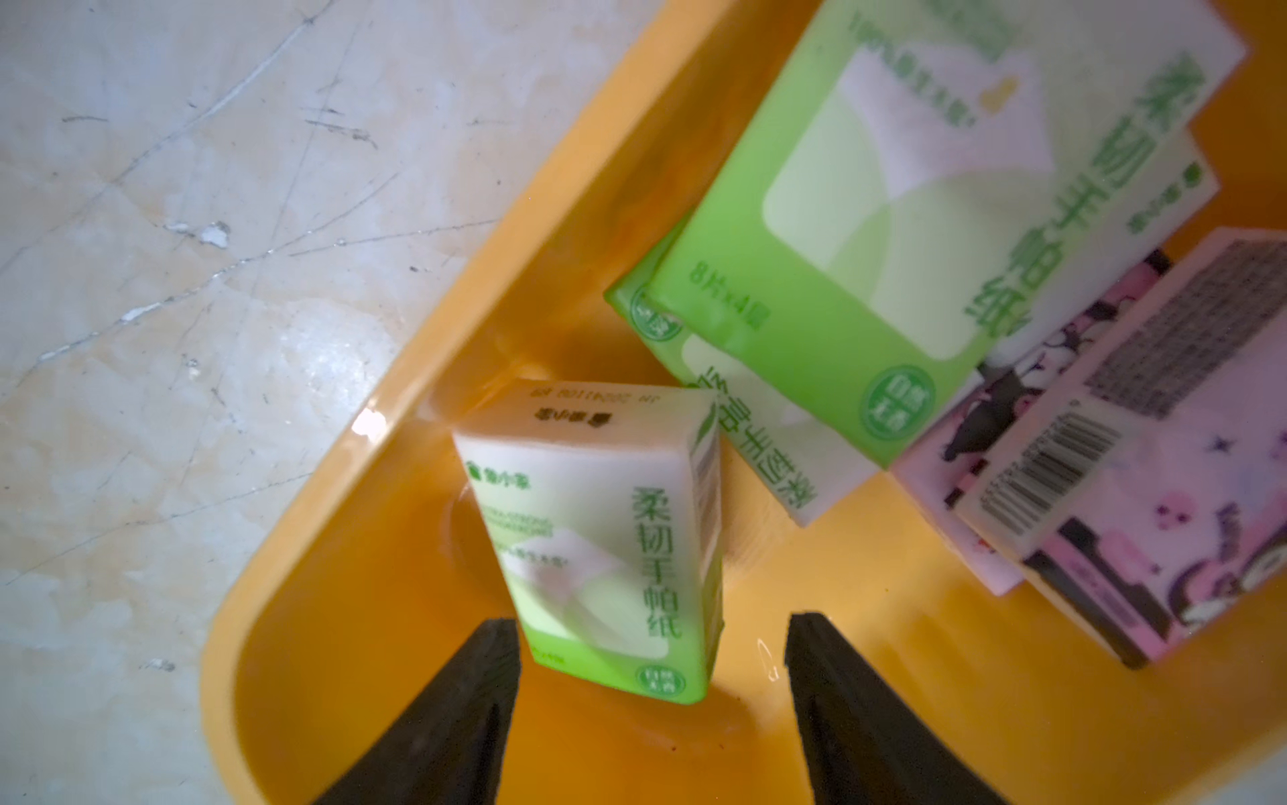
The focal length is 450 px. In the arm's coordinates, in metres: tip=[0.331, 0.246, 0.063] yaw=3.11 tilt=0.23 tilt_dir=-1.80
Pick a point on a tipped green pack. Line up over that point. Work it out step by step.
Tipped green pack: at (613, 551)
Where the gripper would land: (647, 634)
Offset right in the image ≈ -0.008 m
Offset up in the image ≈ 0.022 m
Image right, in the arm's axes = (cos(yaw), sin(yaw)) = (cos(3.11), sin(3.11)) = (-1.000, 0.032)
Image up, in the arm's axes = (-sin(yaw), cos(yaw)) = (-0.032, -1.000)
Move = offset right · image right + offset up · image up = -0.008 · (-1.000, 0.032) + 0.022 · (-0.032, -1.000) = (0.007, -0.022) m
New position = tip + move = (0.331, 0.246) + (0.007, -0.022) = (0.338, 0.224) m
Distance to move = √(0.007² + (-0.022)²) = 0.023 m
Lined up to begin with (within 0.02 m)? 0.023 ≥ 0.02, so no
